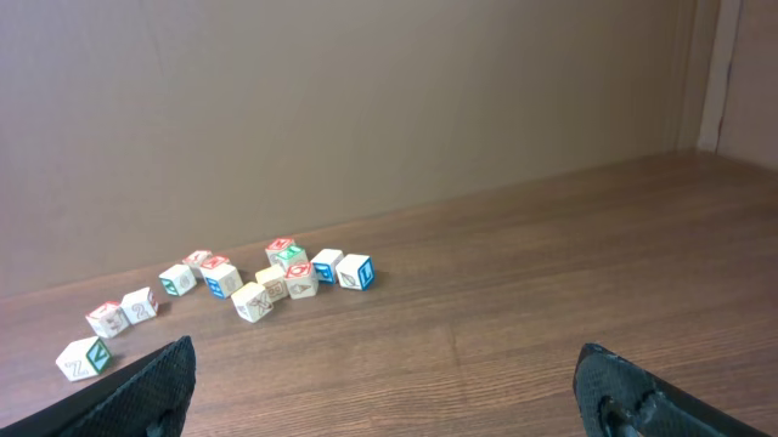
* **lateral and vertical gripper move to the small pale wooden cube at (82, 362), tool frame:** 31.1 cm to the left, then 22.9 cm down
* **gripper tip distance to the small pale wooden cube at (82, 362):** 44.7 cm
